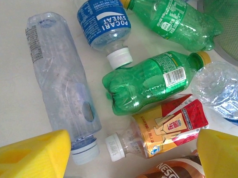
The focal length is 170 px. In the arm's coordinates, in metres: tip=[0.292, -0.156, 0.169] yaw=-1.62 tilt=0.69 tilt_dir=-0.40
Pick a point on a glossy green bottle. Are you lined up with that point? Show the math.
Glossy green bottle: pixel (151, 81)
Where the gripper would land if lowered straight down: (104, 120)
Gap right in the picture: about 0.051 m
Gap up in the picture: about 0.050 m
Picture right, in the arm's axes = (cos(yaw), sin(yaw)) = (cos(-1.62), sin(-1.62)) = (-0.049, -0.999)
Picture up, in the arm's axes = (-sin(yaw), cos(yaw)) = (0.999, -0.049)
Move = gap right * picture right + gap up * picture up = 0.051 * (-0.049, -0.999) + 0.050 * (0.999, -0.049) = (0.047, -0.053) m
Goal = tip + move = (0.292, -0.156) + (0.047, -0.053) = (0.339, -0.209) m
Length of the move = sqrt(0.047^2 + (-0.053)^2) = 0.071 m
Lined up (within 0.02 m)? 0.071 >= 0.02, so no
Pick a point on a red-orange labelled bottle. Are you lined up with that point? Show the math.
Red-orange labelled bottle: pixel (172, 125)
Where the gripper would land if lowered straight down: (104, 120)
Gap right in the picture: about 0.076 m
Gap up in the picture: about -0.003 m
Picture right, in the arm's axes = (cos(yaw), sin(yaw)) = (cos(-1.62), sin(-1.62)) = (-0.049, -0.999)
Picture up, in the arm's axes = (-sin(yaw), cos(yaw)) = (0.999, -0.049)
Move = gap right * picture right + gap up * picture up = 0.076 * (-0.049, -0.999) + (-0.003) * (0.999, -0.049) = (-0.007, -0.076) m
Goal = tip + move = (0.292, -0.156) + (-0.007, -0.076) = (0.285, -0.232) m
Length of the move = sqrt((-0.007)^2 + (-0.076)^2) = 0.076 m
Lined up (within 0.02 m)? 0.076 >= 0.02, so no
